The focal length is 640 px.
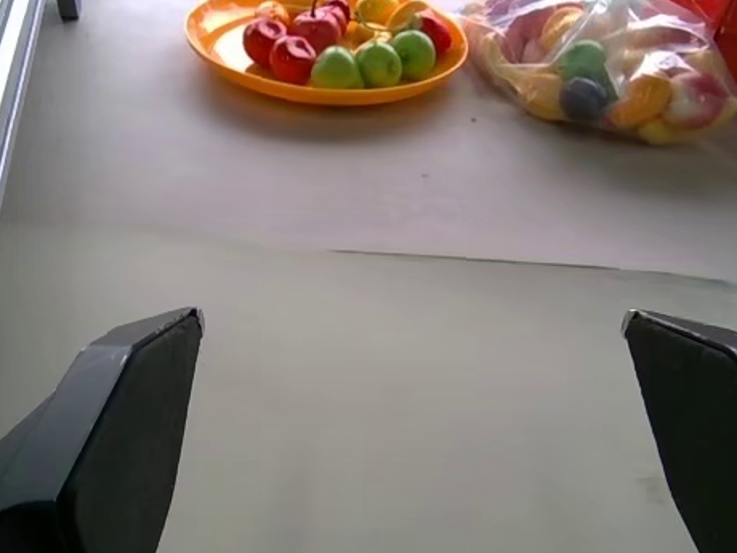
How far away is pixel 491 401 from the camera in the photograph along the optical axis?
0.218 m

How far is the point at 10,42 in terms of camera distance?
0.835 ft

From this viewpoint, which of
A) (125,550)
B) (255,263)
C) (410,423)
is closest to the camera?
(125,550)

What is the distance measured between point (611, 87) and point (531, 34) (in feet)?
0.259

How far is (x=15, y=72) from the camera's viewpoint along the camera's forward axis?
25.1 cm

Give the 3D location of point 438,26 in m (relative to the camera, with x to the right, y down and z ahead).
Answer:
(0.046, -0.165, 0.420)

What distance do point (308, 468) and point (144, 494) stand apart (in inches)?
4.79

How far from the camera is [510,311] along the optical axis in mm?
256

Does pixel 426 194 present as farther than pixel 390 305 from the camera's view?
Yes

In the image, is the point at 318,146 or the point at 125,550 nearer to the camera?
the point at 125,550

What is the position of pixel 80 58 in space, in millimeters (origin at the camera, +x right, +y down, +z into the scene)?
(-183, -139, 401)

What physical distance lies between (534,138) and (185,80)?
0.729ft

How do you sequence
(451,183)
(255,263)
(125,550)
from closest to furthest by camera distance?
(125,550) < (255,263) < (451,183)

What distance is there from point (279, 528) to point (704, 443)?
0.128 metres

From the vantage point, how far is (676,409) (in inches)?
3.48

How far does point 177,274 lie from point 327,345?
0.238 feet

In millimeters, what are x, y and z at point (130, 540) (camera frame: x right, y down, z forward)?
(-27, 30, 70)

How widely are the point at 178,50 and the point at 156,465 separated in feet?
1.344

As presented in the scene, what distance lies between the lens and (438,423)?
0.686 ft

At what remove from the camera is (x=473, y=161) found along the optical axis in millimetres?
364

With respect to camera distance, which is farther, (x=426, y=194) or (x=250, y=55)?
(x=250, y=55)

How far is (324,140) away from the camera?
36.5 cm

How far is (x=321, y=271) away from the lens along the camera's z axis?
0.270 m
